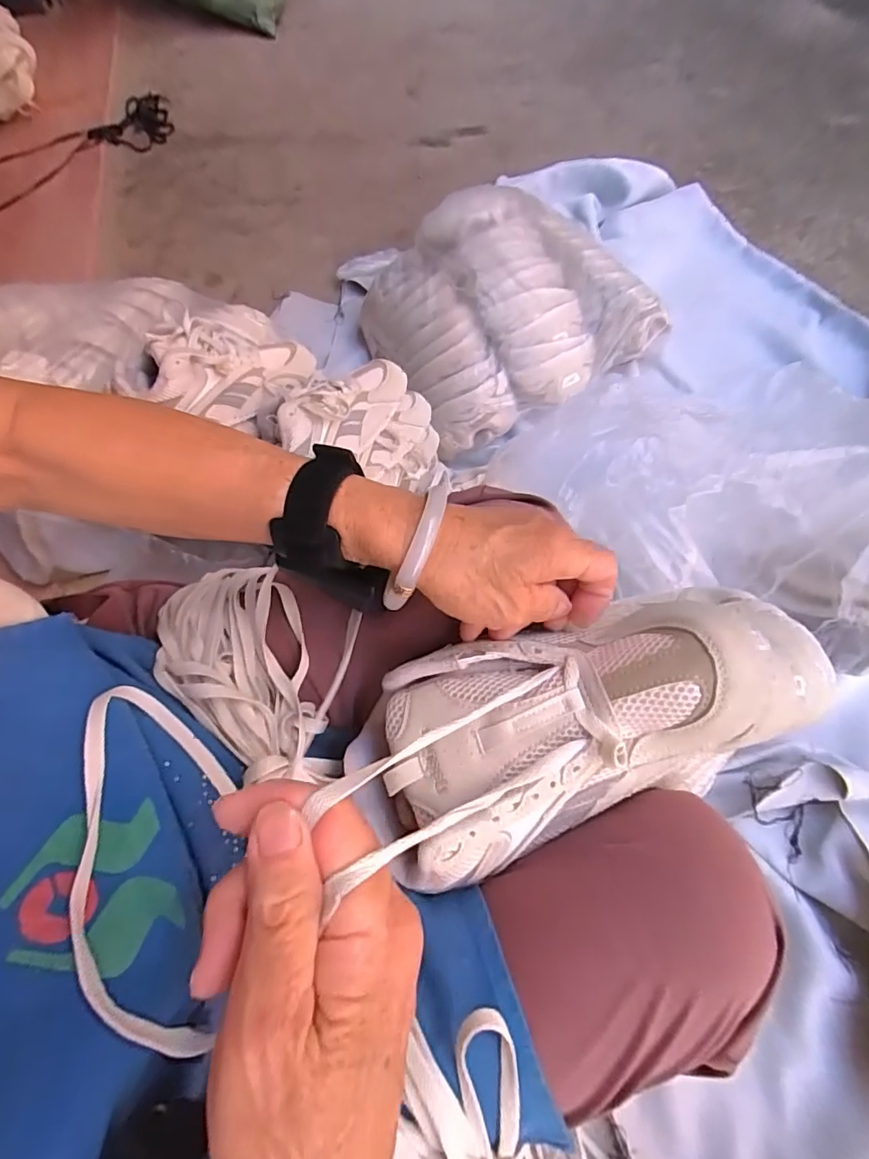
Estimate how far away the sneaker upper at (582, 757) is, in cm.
28.1
